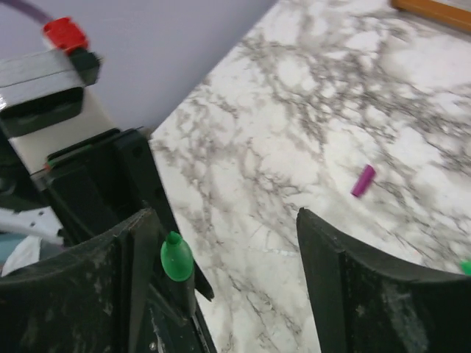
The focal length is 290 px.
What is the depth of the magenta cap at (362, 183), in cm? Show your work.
Physical span ≈ 4.2 cm
Edge pixels: (355, 196), (372, 166)
Span in pixels = sqrt((372 - 355)^2 + (196 - 166)^2) = 34 px
Distance = focal length * physical span / span in pixels = 290 * 4.2 / 34 = 35.8 cm
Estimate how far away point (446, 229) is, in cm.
29.5
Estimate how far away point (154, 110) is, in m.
0.708
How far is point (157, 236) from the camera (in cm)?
14.6
